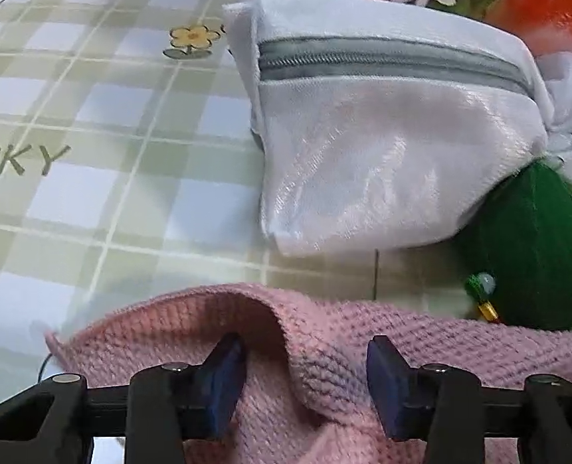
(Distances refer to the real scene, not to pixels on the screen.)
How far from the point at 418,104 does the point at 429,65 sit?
0.046ft

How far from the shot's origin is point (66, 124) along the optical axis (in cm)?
23.6

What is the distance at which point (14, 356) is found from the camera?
0.16 metres

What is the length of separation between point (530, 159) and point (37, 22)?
31.8 cm

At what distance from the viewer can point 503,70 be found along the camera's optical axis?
158mm

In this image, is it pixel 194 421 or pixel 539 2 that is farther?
pixel 539 2

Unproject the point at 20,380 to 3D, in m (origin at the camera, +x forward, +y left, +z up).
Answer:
(0.157, 0.098, -0.054)

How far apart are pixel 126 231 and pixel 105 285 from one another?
27 mm

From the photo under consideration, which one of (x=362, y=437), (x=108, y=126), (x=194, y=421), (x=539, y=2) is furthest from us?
(x=108, y=126)

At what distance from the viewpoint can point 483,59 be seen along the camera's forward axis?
0.512 ft

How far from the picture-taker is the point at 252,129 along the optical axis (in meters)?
0.24

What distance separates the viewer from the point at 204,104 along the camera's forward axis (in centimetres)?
25.5

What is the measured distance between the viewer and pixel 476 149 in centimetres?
16.1

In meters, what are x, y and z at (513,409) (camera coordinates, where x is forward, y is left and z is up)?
(0.090, -0.046, -0.037)

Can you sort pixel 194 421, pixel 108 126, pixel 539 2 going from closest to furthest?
1. pixel 194 421
2. pixel 539 2
3. pixel 108 126

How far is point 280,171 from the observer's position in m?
0.16

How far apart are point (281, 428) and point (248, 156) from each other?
0.14 metres

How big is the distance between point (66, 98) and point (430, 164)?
0.20 m

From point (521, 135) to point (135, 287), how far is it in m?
0.16

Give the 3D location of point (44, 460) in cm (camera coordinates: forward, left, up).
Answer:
(6.3, 3.7, -3.4)

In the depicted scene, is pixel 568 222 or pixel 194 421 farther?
pixel 568 222

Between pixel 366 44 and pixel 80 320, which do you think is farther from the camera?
pixel 80 320

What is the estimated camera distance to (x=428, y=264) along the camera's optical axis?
208mm
